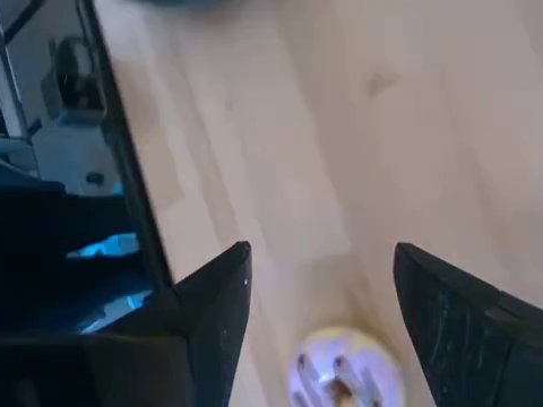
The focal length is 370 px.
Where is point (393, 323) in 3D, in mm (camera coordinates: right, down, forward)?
(82, 81, 242)

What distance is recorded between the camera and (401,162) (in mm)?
233

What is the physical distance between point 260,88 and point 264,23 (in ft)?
0.160

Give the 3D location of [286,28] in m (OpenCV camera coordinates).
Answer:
(0.012, -0.129, 0.270)

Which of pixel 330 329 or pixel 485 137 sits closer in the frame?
pixel 485 137

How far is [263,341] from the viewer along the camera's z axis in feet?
0.985

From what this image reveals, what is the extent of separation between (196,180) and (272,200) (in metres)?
0.080

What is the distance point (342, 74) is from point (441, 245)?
132mm

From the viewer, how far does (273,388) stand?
29.8 cm

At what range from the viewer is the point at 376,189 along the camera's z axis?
243 millimetres

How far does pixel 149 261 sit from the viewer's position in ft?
1.195

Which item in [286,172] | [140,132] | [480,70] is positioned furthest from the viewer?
[140,132]

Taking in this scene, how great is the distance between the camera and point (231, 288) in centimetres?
8.0

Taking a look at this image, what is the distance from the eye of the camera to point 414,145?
0.746 ft

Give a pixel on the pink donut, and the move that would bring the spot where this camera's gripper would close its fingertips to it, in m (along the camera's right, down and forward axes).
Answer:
(345,367), offset (0.029, 0.083, 0.116)

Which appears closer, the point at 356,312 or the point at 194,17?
the point at 356,312

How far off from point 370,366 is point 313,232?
0.097 m

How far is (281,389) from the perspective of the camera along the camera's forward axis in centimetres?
29.4
